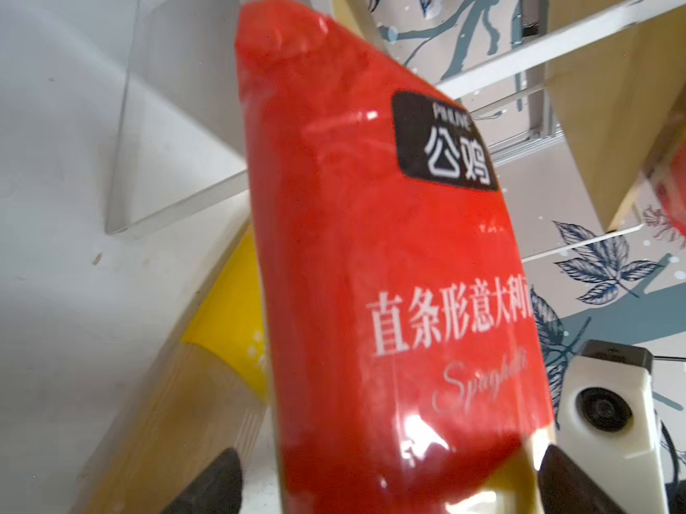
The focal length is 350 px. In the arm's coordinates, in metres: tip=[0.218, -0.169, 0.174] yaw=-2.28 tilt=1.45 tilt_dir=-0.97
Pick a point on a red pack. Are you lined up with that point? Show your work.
Red pack: pixel (412, 389)
Spot straight below the gripper: (385, 463)
Gap right in the picture ~ -0.027 m (measured in the arm's xy plane; from this camera angle, the point appears right of the landing spot)
Gap up in the picture ~ 0.003 m
Picture right, in the arm's axes = (cos(yaw), sin(yaw)) = (cos(-2.28), sin(-2.28)) = (-0.651, -0.759)
Picture up, in the arm's axes = (-sin(yaw), cos(yaw)) = (0.759, -0.651)
Move = gap right * picture right + gap up * picture up = -0.027 * (-0.651, -0.759) + 0.003 * (0.759, -0.651) = (0.020, 0.019) m
Target = tip + move = (0.218, -0.169) + (0.020, 0.019) = (0.238, -0.150) m
Distance to move = sqrt(0.020**2 + 0.019**2) = 0.028 m
Lined up (within 0.02 m)? 0.028 >= 0.02, so no
